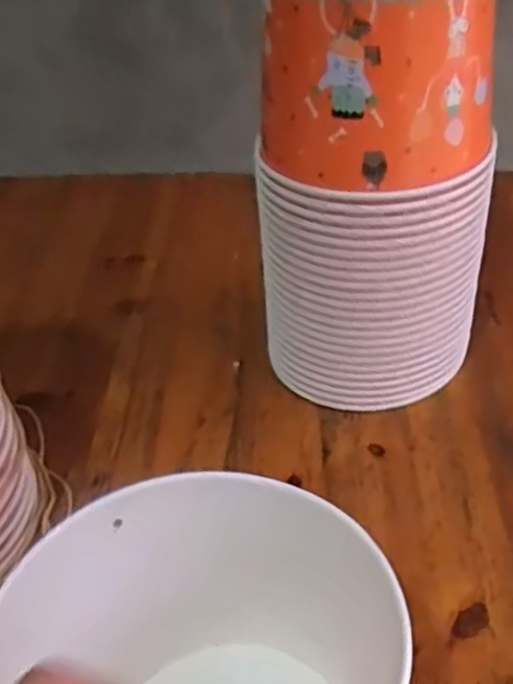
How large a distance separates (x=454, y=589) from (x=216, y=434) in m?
0.210

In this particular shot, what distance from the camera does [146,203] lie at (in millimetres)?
837

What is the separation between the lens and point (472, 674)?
388 mm

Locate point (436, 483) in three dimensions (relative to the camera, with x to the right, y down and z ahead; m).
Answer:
(0.125, 0.098, 0.499)

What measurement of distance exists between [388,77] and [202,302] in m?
0.319

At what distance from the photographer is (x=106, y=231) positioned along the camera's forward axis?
78.8 cm

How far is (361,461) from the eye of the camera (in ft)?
1.706

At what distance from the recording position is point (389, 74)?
42.2 centimetres

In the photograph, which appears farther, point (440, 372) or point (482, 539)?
point (440, 372)

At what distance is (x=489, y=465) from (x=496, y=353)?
0.410 ft

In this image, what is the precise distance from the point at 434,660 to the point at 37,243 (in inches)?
21.98

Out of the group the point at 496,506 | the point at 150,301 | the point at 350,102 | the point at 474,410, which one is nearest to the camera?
the point at 350,102

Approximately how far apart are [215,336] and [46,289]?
166mm

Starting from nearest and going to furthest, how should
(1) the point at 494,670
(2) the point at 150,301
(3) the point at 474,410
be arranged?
(1) the point at 494,670 → (3) the point at 474,410 → (2) the point at 150,301

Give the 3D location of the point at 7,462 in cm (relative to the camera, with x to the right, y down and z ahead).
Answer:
(-15.4, 7.6, 46.7)

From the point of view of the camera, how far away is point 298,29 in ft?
1.434

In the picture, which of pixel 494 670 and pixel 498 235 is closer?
pixel 494 670

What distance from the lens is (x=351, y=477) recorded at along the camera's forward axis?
20.06 inches

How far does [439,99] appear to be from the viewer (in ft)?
1.413

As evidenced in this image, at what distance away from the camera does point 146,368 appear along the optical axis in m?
0.622

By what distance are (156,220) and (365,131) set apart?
405mm

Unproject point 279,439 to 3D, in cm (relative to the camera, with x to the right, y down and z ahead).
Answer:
(1.8, 7.3, 54.4)

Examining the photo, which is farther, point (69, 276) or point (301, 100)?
point (69, 276)
